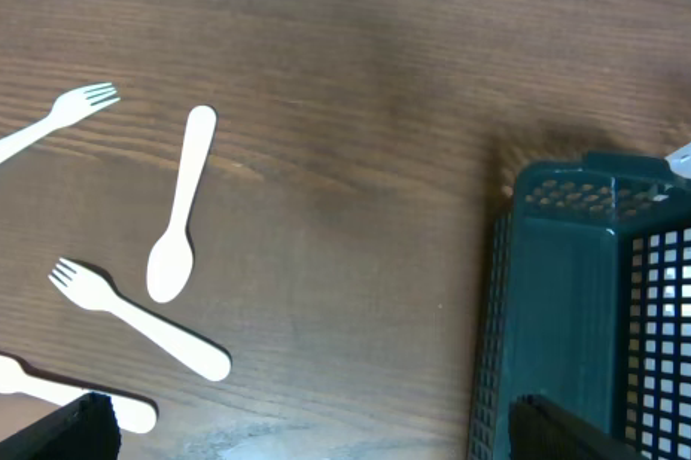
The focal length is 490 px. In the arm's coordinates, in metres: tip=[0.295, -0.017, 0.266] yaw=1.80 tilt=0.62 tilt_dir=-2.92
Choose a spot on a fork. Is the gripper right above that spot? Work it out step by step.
Fork: pixel (88, 98)
Spot straight below the gripper: (301, 353)
Offset right in the image ≈ -0.179 m
Offset up in the image ≈ 0.204 m
Image right, in the arm's axes = (cos(yaw), sin(yaw)) = (cos(1.80), sin(1.80)) = (-0.227, 0.974)
Image up, in the arm's axes = (-sin(yaw), cos(yaw)) = (-0.974, -0.227)
Move = offset right × image right + offset up × image up = -0.179 × (-0.227, 0.974) + 0.204 × (-0.974, -0.227) = (-0.158, -0.221) m
Target = tip + move = (0.295, -0.017) + (-0.158, -0.221) = (0.137, -0.238) m
Length of the move = √((-0.158)² + (-0.221)²) = 0.272 m
Lined up (within 0.02 m)? 0.272 ≥ 0.02, so no
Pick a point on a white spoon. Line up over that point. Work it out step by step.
White spoon: pixel (172, 255)
Spot straight below the gripper: (301, 353)
Offset right in the image ≈ -0.103 m
Offset up in the image ≈ 0.074 m
Image right, in the arm's axes = (cos(yaw), sin(yaw)) = (cos(1.80), sin(1.80)) = (-0.227, 0.974)
Image up, in the arm's axes = (-sin(yaw), cos(yaw)) = (-0.974, -0.227)
Move = offset right × image right + offset up × image up = -0.103 × (-0.227, 0.974) + 0.074 × (-0.974, -0.227) = (-0.049, -0.117) m
Target = tip + move = (0.295, -0.017) + (-0.049, -0.117) = (0.246, -0.134) m
Length of the move = √((-0.049)² + (-0.117)²) = 0.127 m
Lined up before moving (within 0.02 m)? 0.127 ≥ 0.02, so no
